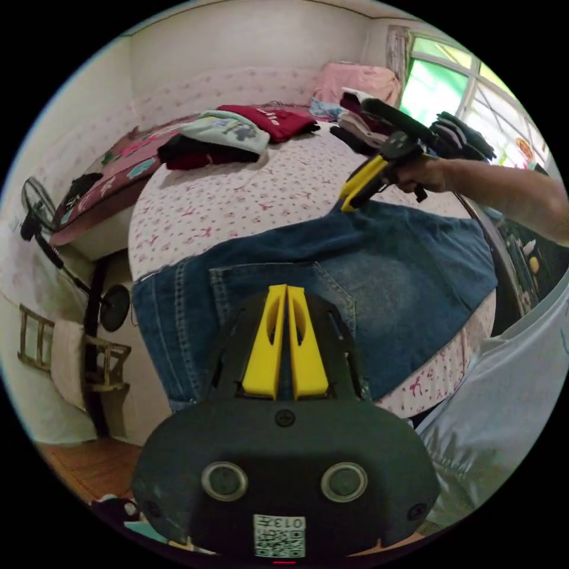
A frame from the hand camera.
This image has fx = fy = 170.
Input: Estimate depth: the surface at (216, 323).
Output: 0.211 m
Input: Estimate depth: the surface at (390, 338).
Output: 0.234 m
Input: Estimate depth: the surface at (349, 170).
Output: 0.459 m
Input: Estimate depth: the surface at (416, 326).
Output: 0.242 m
